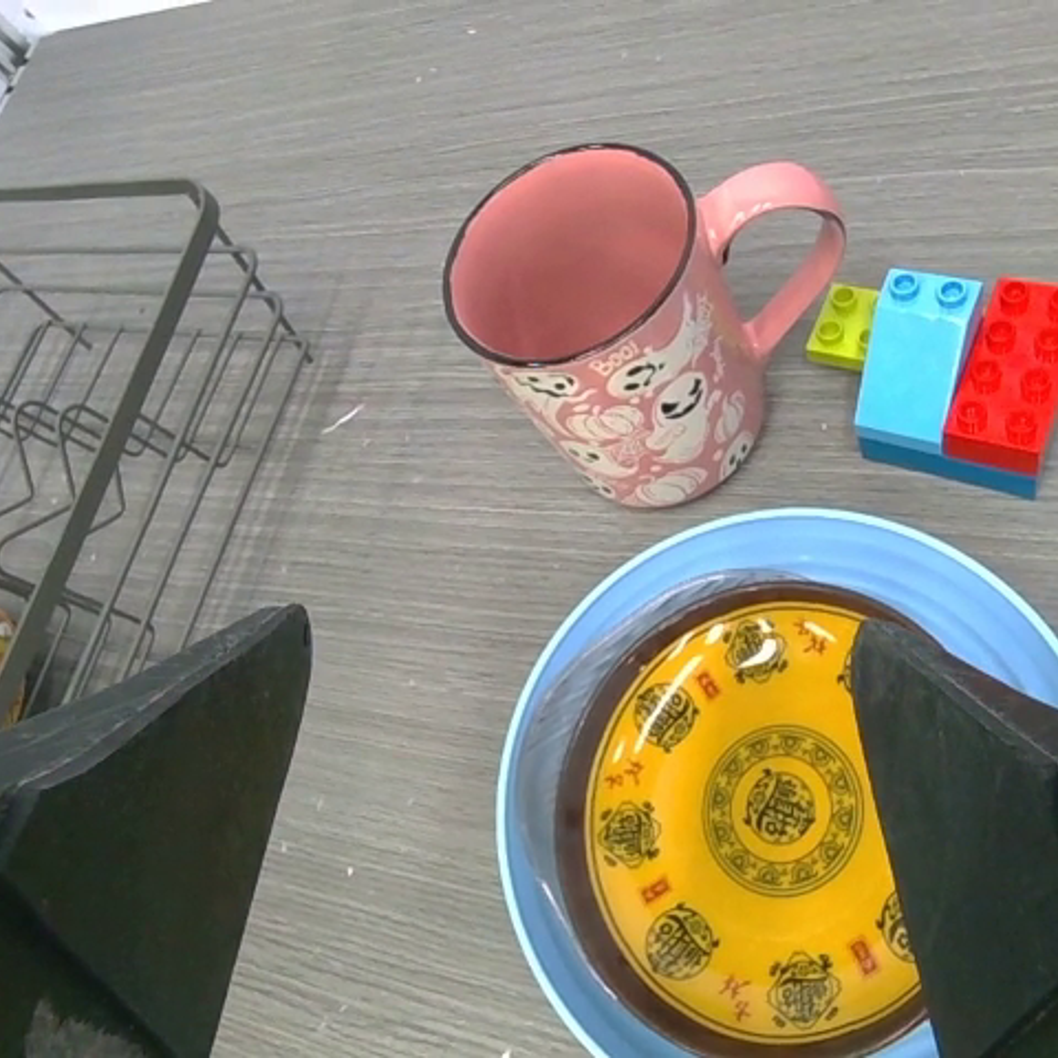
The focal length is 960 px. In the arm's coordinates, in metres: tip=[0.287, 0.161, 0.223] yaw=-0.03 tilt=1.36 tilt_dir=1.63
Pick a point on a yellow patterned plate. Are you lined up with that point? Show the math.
Yellow patterned plate: at (726, 869)
Spot straight below the gripper: (800, 826)
Gap right in the picture ≈ -0.027 m
Gap up in the picture ≈ -0.012 m
Picture right, in the arm's axes = (cos(yaw), sin(yaw)) = (cos(-0.03), sin(-0.03)) = (1.000, -0.030)
Picture up, in the arm's axes = (-sin(yaw), cos(yaw)) = (0.030, 1.000)
Move = gap right × picture right + gap up × picture up = -0.027 × (1.000, -0.030) + (-0.012) × (0.030, 1.000) = (-0.027, -0.011) m
New position = tip + move = (0.287, 0.161) + (-0.027, -0.011) = (0.260, 0.150) m
Length of the move = √((-0.027)² + (-0.011)²) = 0.029 m
Lined up (within 0.02 m)? 0.029 ≥ 0.02, so no
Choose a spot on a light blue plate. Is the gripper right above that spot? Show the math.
Light blue plate: at (843, 549)
Spot straight below the gripper: (800, 826)
Gap right in the picture ≈ 0.024 m
Gap up in the picture ≈ 0.091 m
Picture right, in the arm's axes = (cos(yaw), sin(yaw)) = (cos(-0.03), sin(-0.03)) = (1.000, -0.030)
Picture up, in the arm's axes = (-sin(yaw), cos(yaw)) = (0.030, 1.000)
Move = gap right × picture right + gap up × picture up = 0.024 × (1.000, -0.030) + 0.091 × (0.030, 1.000) = (0.027, 0.090) m
New position = tip + move = (0.287, 0.161) + (0.027, 0.090) = (0.314, 0.251) m
Length of the move = √(0.027² + 0.090²) = 0.094 m
Lined up (within 0.02 m)? 0.094 ≥ 0.02, so no
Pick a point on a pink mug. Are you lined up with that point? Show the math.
Pink mug: at (589, 303)
Spot straight below the gripper: (800, 826)
Gap right in the picture ≈ -0.055 m
Gap up in the picture ≈ 0.190 m
Picture right, in the arm's axes = (cos(yaw), sin(yaw)) = (cos(-0.03), sin(-0.03)) = (1.000, -0.030)
Picture up, in the arm's axes = (-sin(yaw), cos(yaw)) = (0.030, 1.000)
Move = gap right × picture right + gap up × picture up = -0.055 × (1.000, -0.030) + 0.190 × (0.030, 1.000) = (-0.049, 0.192) m
New position = tip + move = (0.287, 0.161) + (-0.049, 0.192) = (0.238, 0.353) m
Length of the move = √((-0.049)² + 0.192²) = 0.198 m
Lined up (within 0.02 m)? 0.198 ≥ 0.02, so no
